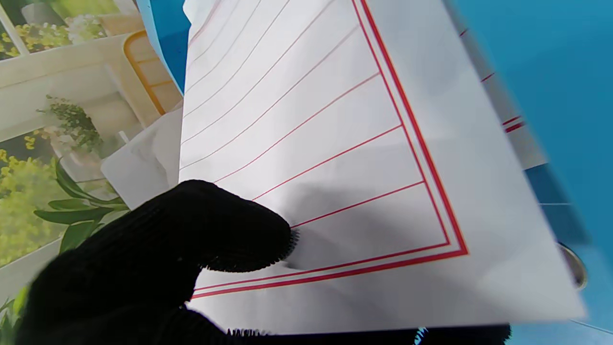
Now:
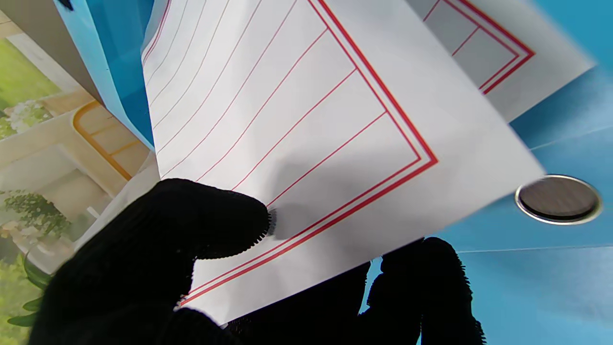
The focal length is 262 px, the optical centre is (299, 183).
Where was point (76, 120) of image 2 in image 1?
[127, 45]
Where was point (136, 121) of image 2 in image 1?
[173, 66]
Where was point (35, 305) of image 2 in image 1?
[59, 206]
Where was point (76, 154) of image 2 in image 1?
[120, 78]
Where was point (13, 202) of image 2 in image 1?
[57, 109]
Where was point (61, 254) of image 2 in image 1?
[89, 167]
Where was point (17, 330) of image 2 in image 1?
[40, 221]
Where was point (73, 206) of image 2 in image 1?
[107, 126]
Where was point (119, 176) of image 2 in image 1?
[155, 109]
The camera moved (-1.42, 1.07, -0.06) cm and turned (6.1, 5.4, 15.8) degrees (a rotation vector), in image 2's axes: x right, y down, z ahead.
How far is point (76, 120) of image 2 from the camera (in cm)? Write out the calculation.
Match in image 1: (127, 45)
Lens distortion: small
Corrected for the turn = (127, 45) rotated by (-6.1, -5.4, -15.8) degrees = (68, 126)
Disparity in x = 68 - 76 = -8 px, too small to triangulate
Depth by eye ≈ 48.9 cm
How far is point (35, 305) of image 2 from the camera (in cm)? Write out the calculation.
Match in image 1: (59, 206)
Lens distortion: too large to triangulate
Depth by eye ≈ 35.9 cm
